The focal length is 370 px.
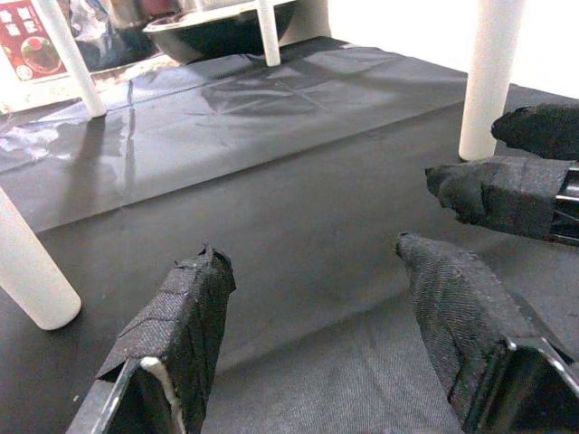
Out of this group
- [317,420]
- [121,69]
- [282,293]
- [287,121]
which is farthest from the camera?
[121,69]

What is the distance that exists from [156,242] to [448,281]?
1.033ft

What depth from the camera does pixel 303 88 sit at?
2.085ft

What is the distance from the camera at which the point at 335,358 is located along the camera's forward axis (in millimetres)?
216

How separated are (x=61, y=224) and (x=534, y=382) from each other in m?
0.45

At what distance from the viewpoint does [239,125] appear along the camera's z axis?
1.796ft

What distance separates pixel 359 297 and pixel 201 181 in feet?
0.83

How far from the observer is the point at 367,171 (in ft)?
1.28

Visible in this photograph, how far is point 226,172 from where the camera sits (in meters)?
0.44

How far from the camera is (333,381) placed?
0.672 ft

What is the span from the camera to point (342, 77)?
654mm

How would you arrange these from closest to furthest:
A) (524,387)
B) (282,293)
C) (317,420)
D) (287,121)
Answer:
(524,387) < (317,420) < (282,293) < (287,121)

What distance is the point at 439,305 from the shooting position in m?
0.08

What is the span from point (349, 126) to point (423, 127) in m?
0.09

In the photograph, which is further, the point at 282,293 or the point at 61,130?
the point at 61,130

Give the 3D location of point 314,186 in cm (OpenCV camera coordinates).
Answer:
(1.9, -3.2, 38.0)

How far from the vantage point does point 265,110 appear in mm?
579

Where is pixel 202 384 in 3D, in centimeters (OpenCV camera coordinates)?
(-2.0, 3.5, 7.7)

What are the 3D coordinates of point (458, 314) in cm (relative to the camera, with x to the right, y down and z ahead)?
(3.2, 1.9, 7.3)

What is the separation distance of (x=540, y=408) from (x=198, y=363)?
61 mm

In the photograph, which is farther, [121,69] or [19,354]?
[121,69]

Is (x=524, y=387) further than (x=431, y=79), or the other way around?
(x=431, y=79)

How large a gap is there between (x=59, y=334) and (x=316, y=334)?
189 millimetres
